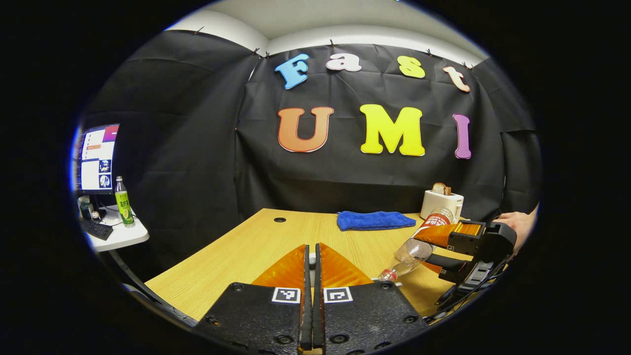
For my depth test, please say which of the surface at (442,181) and the surface at (345,87) is the farther object.
=> surface at (345,87)
Nearer to camera: the surface at (270,145), or the surface at (219,271)?
=> surface at (219,271)
I want to know how far the surface at (241,226) is from the camera. I need it in metres. Number only.
=> 0.537
Kindly provide the distance between the surface at (345,87) and the surface at (219,271). I need it in metres. Number only.
=> 1.079
I want to know how far the surface at (432,127) is from the camera. I need it in metres. Number only.
=> 0.637
Quick check: how far is the surface at (241,226) from the surface at (432,127)? I need it in metres. Number only.
=> 1.069
